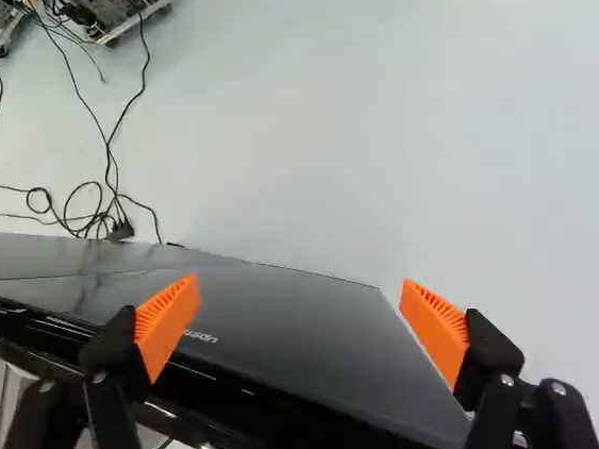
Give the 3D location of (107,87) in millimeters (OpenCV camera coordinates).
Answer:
(-956, -684, 1273)

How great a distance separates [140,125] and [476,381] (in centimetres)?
145.9

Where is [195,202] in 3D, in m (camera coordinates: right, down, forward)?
(-0.438, -0.093, 1.079)

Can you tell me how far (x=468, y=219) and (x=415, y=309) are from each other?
32.70 inches

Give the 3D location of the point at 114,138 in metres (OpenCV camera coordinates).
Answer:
(-0.884, -0.410, 1.223)

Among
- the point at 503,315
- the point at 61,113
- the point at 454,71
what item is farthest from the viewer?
the point at 61,113

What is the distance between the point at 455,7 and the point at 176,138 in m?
1.226

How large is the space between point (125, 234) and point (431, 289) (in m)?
1.273

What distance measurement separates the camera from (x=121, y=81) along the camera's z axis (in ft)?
4.119

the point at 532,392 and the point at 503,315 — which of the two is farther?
the point at 503,315

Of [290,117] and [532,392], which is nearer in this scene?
[532,392]

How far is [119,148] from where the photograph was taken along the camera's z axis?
1.207m

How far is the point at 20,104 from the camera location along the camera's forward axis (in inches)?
55.87

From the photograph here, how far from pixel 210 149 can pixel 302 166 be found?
1.373 ft

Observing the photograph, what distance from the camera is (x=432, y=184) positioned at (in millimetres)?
872

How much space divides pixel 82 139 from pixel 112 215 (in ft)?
1.479

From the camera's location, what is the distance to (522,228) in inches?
31.25

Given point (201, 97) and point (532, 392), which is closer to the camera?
point (532, 392)

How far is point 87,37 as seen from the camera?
1.243 meters

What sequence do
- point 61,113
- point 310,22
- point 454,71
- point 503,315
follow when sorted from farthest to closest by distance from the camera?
point 61,113
point 310,22
point 454,71
point 503,315

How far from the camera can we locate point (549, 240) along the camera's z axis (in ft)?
2.534

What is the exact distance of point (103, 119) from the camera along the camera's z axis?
1256 millimetres

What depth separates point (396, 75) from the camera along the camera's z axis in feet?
3.103
